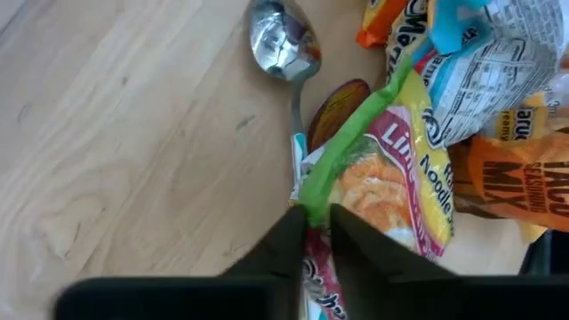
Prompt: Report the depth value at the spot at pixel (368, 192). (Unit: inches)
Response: Looks like 4.3 in.

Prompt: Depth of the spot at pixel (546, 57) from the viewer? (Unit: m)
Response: 0.134 m.

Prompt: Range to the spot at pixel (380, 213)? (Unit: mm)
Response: Approximately 110 mm.

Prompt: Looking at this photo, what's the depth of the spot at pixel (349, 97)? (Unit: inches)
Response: Depth: 6.7 in.

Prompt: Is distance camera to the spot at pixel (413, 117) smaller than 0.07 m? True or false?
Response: false

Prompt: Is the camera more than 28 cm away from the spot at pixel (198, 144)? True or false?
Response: false

